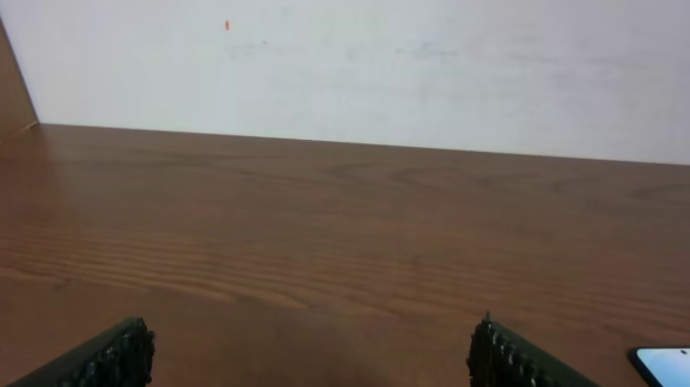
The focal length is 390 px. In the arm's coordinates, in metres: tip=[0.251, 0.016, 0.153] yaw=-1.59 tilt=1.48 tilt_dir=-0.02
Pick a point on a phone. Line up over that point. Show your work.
Phone: at (664, 364)
Spot straight below the gripper: below the image
Offset right in the image ≈ 0.251 m
Offset up in the image ≈ 0.111 m
Image right, in the arm's axes = (cos(yaw), sin(yaw)) = (cos(-1.59), sin(-1.59)) = (-0.019, -1.000)
Image up, in the arm's axes = (-sin(yaw), cos(yaw)) = (1.000, -0.019)
Move = offset right * image right + offset up * image up = 0.251 * (-0.019, -1.000) + 0.111 * (1.000, -0.019) = (0.106, -0.253) m
Target = tip + move = (0.251, 0.016) + (0.106, -0.253) = (0.357, -0.237) m
Length of the move = sqrt(0.106^2 + (-0.253)^2) = 0.274 m
Lined up to begin with (within 0.02 m)? 0.274 >= 0.02, so no
